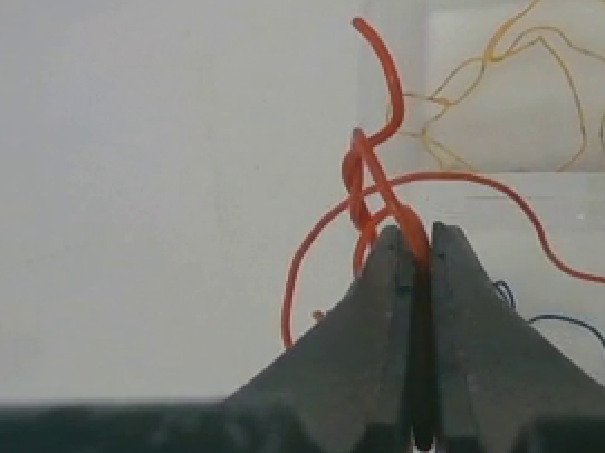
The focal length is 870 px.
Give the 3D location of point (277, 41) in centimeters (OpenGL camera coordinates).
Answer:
(-1.5, 11.5, -54.2)

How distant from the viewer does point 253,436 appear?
35 mm

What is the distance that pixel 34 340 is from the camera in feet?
2.137

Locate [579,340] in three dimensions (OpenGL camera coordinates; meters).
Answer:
(0.135, -0.056, -0.419)

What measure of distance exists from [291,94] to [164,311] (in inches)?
6.41

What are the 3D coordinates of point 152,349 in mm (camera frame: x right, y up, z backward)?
(-93, -77, -586)

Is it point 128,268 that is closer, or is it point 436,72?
point 436,72

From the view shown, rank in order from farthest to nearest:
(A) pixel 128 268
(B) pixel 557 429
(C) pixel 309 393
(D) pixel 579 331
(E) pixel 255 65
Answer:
(A) pixel 128 268, (E) pixel 255 65, (D) pixel 579 331, (C) pixel 309 393, (B) pixel 557 429

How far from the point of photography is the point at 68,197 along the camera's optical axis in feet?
2.106

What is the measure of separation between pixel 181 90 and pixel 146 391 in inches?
7.67

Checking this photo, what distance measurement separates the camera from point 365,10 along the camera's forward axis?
47.5cm

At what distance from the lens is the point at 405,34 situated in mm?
466

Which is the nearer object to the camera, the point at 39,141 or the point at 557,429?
the point at 557,429

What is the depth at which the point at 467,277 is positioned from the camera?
0.375 feet

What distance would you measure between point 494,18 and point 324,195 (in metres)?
0.143

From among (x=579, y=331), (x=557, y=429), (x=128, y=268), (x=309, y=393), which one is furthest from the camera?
(x=128, y=268)

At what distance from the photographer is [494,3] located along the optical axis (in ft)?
1.474

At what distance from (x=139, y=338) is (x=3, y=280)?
0.466 ft

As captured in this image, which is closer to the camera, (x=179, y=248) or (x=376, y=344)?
(x=376, y=344)

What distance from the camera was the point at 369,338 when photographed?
0.314 feet

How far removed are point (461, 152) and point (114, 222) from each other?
0.260 metres

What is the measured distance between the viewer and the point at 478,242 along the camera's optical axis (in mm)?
453

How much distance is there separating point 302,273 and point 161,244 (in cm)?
11.3
